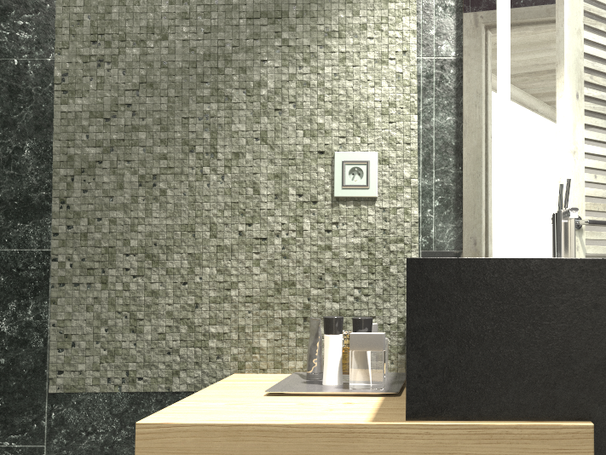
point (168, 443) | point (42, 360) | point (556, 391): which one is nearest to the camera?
point (556, 391)

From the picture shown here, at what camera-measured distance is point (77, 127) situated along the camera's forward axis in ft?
7.55

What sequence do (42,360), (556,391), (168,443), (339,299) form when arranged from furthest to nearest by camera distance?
(42,360) > (339,299) > (168,443) > (556,391)

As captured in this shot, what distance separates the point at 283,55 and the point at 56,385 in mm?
1129

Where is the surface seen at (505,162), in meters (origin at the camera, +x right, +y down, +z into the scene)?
(0.56, -0.18, 2.00)

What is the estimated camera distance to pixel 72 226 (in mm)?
2292

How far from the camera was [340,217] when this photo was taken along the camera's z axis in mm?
2134

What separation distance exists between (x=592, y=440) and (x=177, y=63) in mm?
1545

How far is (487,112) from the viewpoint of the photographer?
6.63 feet

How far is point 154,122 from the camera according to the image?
88.7 inches

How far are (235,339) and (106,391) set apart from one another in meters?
0.39

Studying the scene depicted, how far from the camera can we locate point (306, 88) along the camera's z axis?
2173 mm

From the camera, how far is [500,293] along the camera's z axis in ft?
4.72

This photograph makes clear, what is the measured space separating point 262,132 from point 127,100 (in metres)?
0.40

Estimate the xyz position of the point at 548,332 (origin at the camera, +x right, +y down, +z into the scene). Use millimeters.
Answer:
(480, 210, 1415)

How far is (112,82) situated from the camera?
2.29 meters

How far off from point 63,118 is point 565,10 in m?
1.46

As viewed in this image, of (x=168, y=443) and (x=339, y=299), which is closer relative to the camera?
(x=168, y=443)

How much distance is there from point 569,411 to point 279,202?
3.48 ft

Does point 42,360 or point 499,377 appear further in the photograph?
point 42,360

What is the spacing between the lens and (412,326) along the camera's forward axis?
147 centimetres

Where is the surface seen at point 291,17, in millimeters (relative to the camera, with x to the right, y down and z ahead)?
(-30, -605, 2191)
